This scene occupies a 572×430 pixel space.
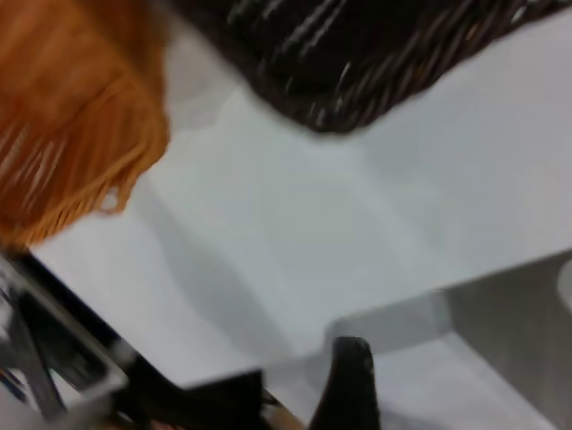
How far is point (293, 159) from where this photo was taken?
40.4 cm

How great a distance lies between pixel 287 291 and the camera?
0.523 m

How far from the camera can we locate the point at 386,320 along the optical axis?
0.465 metres

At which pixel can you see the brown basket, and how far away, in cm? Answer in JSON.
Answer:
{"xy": [60, 106], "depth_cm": 40.1}

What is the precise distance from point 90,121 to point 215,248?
0.609 ft

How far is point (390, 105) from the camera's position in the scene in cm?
20.7

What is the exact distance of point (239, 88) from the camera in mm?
387

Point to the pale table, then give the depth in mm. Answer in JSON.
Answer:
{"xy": [390, 232], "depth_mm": 395}

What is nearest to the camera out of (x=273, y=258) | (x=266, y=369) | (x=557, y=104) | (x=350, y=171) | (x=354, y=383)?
(x=354, y=383)

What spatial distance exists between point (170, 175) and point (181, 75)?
11.5 cm

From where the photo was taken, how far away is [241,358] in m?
0.680

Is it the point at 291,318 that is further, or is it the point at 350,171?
the point at 291,318

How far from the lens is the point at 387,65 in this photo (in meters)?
0.203

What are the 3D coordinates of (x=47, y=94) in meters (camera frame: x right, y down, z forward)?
(-0.157, -0.080, 0.395)

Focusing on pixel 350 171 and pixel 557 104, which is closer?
pixel 557 104

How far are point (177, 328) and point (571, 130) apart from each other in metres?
0.557

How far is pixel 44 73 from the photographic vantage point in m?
0.388

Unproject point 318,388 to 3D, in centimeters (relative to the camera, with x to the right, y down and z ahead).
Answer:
(3.4, 17.9, 61.5)

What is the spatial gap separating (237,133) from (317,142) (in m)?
0.068
